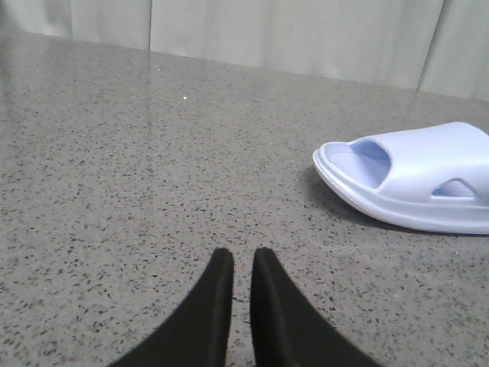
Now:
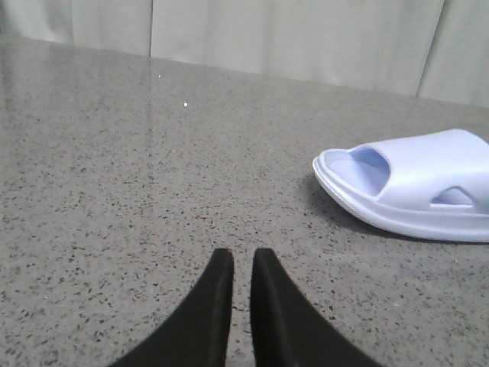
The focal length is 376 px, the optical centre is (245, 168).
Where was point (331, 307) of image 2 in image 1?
[331, 298]
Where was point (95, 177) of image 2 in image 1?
[94, 170]
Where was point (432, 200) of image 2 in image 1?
[432, 192]
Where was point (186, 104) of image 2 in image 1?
[185, 97]
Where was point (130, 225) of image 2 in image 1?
[129, 217]
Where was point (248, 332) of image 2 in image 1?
[248, 323]
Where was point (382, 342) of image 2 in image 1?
[382, 333]
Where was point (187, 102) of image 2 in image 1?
[186, 96]
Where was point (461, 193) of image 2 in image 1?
[462, 185]
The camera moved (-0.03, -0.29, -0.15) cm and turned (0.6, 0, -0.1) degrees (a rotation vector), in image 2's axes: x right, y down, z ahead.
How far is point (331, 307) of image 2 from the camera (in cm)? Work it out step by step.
Match in image 1: (331, 298)
Lens distortion: small
Corrected for the turn = (331, 298) rotated by (-0.6, 0, 0.1) degrees = (331, 303)
Disparity in y = 303 - 307 = -4 px, too small to triangulate
Estimated depth: about 20.2 cm
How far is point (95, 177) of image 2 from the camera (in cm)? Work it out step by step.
Match in image 1: (94, 170)
Lens distortion: small
Corrected for the turn = (94, 170) rotated by (-0.6, 0, 0.1) degrees = (94, 174)
Disparity in y = 174 - 177 = -3 px, too small to triangulate
Estimated depth: about 27.9 cm
